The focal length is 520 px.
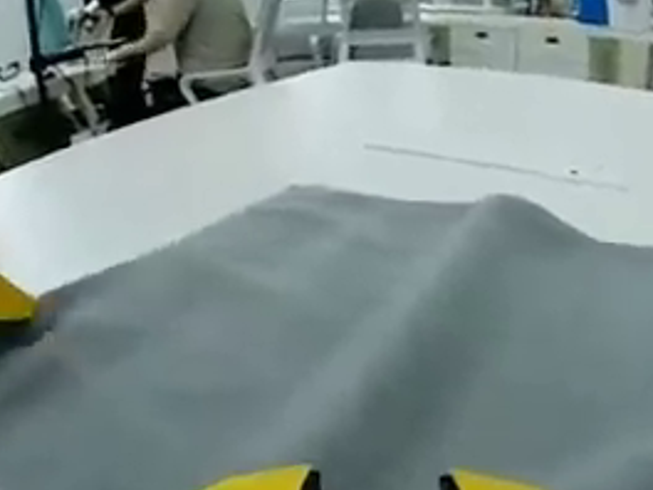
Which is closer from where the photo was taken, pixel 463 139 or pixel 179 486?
pixel 179 486

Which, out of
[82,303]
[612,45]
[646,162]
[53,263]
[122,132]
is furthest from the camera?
[612,45]

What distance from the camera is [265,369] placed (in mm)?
253

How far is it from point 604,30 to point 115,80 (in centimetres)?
251.1

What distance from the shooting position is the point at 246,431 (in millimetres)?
215

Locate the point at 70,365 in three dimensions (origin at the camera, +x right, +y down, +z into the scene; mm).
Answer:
(-144, 67, 263)

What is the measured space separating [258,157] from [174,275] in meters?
0.276

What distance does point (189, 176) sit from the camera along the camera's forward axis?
1.794 ft

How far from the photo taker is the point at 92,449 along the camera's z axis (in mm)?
211

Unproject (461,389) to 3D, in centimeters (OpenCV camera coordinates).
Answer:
(5.7, 6.2, 21.2)

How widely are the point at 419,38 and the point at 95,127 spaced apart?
1691mm

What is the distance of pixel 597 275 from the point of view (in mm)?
284

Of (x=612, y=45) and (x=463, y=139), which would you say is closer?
(x=463, y=139)

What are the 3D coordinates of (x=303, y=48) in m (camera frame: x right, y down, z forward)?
(-0.142, -1.085, 2.751)

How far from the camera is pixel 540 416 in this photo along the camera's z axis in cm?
19.5

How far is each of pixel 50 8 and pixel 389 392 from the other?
1.844 meters

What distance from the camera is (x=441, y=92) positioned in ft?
2.844

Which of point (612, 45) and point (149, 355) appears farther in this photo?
point (612, 45)

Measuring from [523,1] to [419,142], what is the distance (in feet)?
17.219

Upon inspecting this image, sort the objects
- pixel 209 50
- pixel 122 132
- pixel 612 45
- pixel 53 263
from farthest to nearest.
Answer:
pixel 612 45
pixel 209 50
pixel 122 132
pixel 53 263

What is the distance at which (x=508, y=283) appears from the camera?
0.279 metres

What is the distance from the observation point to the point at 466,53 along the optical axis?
2558mm

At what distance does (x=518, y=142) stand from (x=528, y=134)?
42 millimetres
